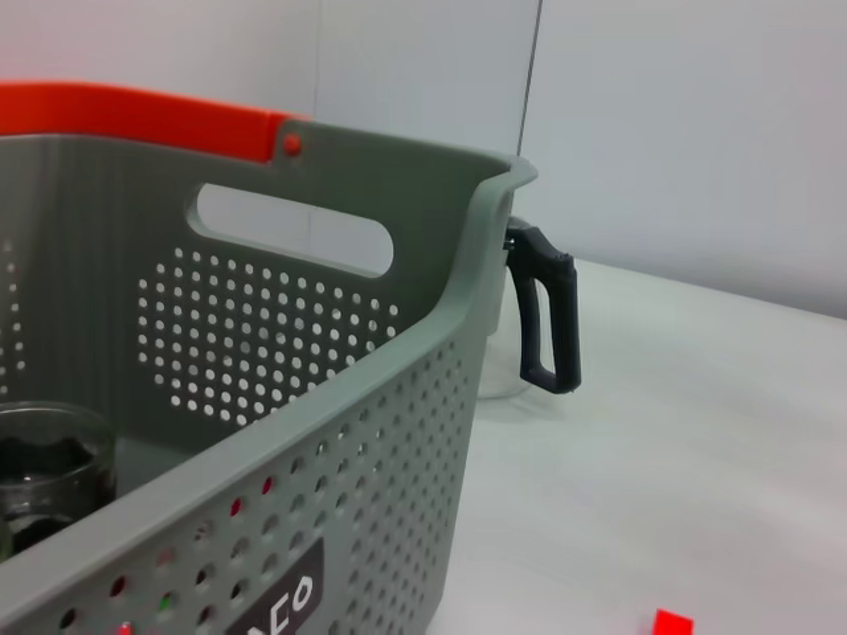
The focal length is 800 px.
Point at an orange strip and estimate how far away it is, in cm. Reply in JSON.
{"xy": [33, 109], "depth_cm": 37.6}
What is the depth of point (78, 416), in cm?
39.1
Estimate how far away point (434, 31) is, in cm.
72.6
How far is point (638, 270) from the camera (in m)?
0.90
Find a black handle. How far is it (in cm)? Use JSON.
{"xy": [534, 261], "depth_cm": 50.3}
